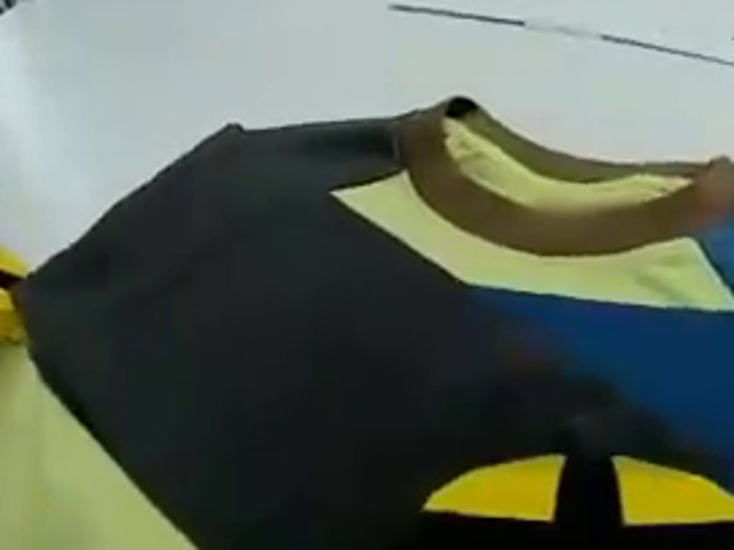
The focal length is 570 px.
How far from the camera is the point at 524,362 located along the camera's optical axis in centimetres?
14.8

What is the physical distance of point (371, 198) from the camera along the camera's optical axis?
218 millimetres

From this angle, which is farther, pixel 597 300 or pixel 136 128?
pixel 136 128

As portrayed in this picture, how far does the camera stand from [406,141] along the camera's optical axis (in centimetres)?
23.8

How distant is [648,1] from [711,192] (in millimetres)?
228

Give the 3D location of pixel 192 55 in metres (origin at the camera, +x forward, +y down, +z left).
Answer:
(0.421, -0.164, 0.151)

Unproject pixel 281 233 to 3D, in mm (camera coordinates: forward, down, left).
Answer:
(214, -15, 32)

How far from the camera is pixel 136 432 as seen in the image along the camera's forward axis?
0.165 metres

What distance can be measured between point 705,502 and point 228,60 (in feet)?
1.297

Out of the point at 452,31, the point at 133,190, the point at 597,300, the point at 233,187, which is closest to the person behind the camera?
the point at 597,300

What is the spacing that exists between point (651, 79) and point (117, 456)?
0.282 metres

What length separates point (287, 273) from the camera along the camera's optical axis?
0.645 feet

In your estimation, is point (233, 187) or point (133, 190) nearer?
point (233, 187)

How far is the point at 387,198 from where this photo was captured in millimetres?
216

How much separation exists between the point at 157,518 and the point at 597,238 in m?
0.164

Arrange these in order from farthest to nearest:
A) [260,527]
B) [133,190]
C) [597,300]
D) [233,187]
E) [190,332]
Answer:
[133,190]
[233,187]
[190,332]
[597,300]
[260,527]

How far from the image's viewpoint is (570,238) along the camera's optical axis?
0.177 metres

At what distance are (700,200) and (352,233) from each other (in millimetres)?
124

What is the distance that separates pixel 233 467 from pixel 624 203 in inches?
5.99

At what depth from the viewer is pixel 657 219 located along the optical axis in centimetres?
17.1

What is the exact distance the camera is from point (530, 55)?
0.950ft

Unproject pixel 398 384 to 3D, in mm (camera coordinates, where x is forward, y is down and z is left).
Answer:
(154, 30, -7)

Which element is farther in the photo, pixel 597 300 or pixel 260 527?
pixel 597 300
